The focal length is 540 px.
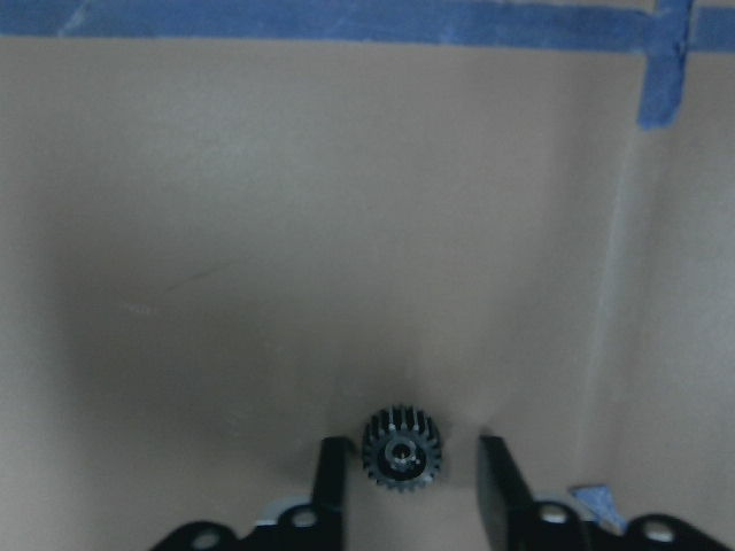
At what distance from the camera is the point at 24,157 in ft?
0.455

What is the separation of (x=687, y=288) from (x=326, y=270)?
100mm

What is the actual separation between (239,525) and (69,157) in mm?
124

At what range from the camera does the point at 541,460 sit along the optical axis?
0.552 feet

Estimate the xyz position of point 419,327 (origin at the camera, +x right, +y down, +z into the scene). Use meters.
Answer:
(0.012, 0.015, 0.153)

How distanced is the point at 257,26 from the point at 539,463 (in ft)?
0.485

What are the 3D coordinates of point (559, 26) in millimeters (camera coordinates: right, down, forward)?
(44, -59, 127)

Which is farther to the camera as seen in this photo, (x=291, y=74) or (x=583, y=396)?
(x=583, y=396)

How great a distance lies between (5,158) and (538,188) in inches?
5.46

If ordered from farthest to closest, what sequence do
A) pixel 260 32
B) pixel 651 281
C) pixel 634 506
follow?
1. pixel 634 506
2. pixel 651 281
3. pixel 260 32

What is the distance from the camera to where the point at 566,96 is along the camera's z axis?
0.436 feet

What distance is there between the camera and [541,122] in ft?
0.442

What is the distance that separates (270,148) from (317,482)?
8.3 cm

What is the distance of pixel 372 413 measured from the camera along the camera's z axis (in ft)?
0.533

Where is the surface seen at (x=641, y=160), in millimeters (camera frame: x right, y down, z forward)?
(68, -30, 138)

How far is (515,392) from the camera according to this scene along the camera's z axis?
160 mm

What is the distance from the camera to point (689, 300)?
15.0 centimetres

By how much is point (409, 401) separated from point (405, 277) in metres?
0.039

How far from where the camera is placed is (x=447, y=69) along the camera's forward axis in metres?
0.131

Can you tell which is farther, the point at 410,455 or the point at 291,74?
the point at 410,455

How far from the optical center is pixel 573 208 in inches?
5.59

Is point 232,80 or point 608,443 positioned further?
point 608,443

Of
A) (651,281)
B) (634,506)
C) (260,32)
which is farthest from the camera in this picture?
(634,506)
